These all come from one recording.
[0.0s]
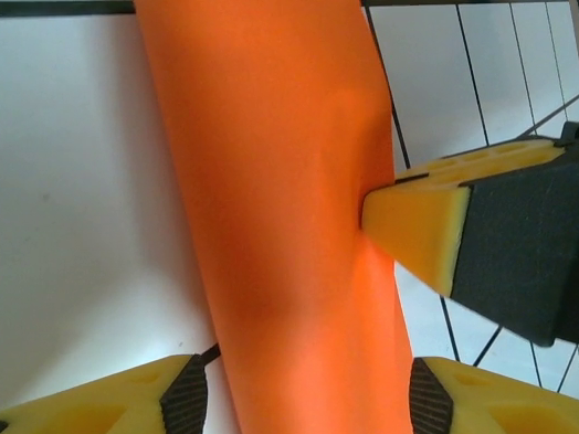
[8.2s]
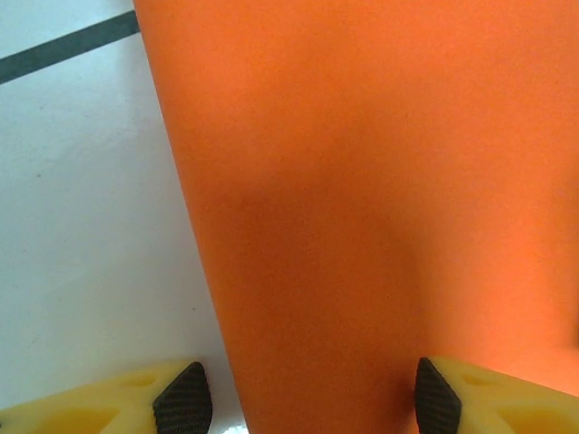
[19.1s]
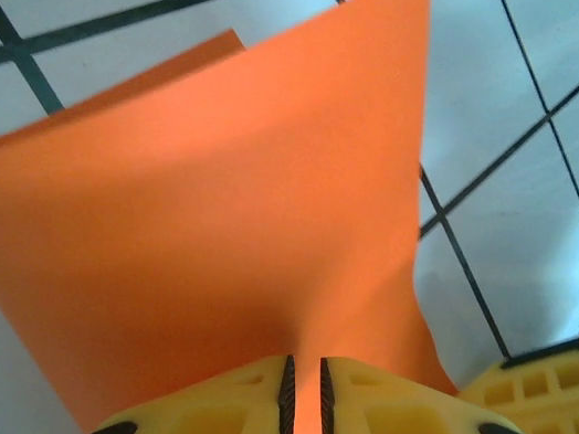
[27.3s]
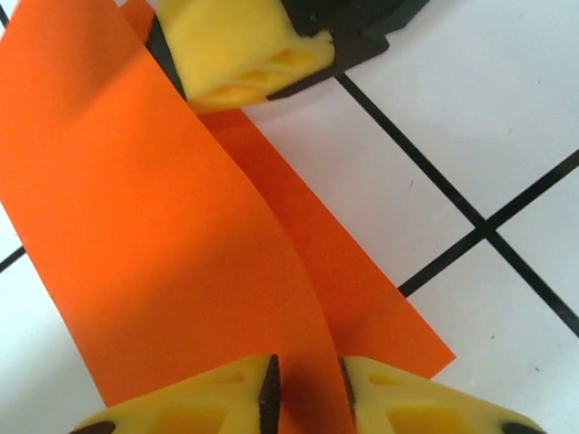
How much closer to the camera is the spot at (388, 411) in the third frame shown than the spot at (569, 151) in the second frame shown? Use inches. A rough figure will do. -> 1 inch
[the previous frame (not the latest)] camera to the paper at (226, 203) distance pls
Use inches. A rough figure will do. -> 4 inches
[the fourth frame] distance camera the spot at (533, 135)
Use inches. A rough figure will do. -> 5 inches
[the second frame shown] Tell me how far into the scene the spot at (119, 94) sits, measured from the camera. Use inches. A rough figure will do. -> 3 inches
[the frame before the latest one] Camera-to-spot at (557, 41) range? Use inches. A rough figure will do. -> 9 inches
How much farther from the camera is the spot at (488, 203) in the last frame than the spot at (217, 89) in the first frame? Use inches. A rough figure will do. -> 1 inch
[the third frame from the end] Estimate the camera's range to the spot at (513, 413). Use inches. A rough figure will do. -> 3 inches
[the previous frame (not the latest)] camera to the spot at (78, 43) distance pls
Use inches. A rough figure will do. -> 4 inches
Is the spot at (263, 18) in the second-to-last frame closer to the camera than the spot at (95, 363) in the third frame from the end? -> No
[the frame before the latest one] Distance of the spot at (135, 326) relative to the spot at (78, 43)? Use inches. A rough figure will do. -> 3 inches
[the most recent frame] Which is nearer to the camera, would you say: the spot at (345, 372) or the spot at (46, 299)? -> The spot at (345, 372)
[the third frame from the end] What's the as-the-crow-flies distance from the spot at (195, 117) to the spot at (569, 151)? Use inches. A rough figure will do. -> 3 inches
